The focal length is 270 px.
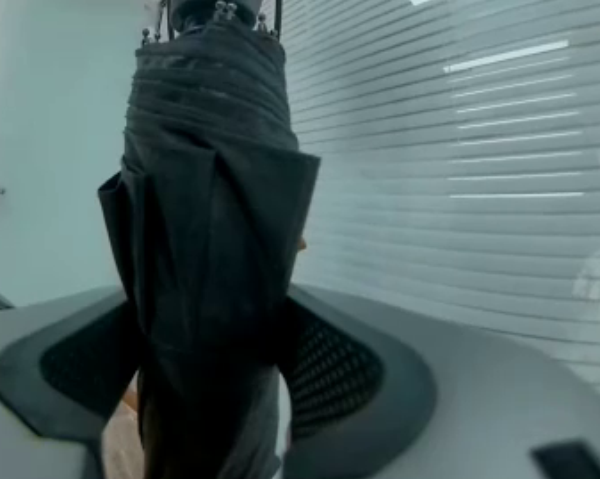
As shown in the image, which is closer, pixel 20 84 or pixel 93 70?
pixel 20 84

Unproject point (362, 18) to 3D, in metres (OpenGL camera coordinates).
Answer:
(0.135, 0.357, -0.376)

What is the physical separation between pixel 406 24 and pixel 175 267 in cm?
46.1

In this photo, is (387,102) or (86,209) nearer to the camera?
(387,102)

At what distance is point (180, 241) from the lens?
0.07 meters

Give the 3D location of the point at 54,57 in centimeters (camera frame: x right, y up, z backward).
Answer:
(-120.3, 87.2, -75.3)

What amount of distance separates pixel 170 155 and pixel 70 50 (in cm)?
162.7

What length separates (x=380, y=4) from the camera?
35.1 cm

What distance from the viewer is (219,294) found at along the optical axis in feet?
0.27

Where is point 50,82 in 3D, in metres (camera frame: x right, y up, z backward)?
(-1.201, 0.723, -0.780)

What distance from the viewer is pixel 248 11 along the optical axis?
7.5 cm

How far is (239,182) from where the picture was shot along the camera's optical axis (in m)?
0.07

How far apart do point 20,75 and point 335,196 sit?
1526mm

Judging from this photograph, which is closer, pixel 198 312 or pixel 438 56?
pixel 198 312

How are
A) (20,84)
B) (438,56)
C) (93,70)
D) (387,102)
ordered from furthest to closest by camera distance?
1. (93,70)
2. (20,84)
3. (387,102)
4. (438,56)

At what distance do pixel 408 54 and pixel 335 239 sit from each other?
0.30 metres

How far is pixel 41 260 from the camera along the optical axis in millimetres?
945

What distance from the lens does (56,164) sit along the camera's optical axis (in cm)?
91.0

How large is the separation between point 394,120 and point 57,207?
4.663 ft

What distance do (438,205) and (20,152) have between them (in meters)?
1.53

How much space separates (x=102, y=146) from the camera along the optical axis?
3.524ft

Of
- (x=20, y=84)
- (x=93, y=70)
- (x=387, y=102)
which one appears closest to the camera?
(x=387, y=102)

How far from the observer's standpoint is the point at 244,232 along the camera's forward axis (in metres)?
0.08
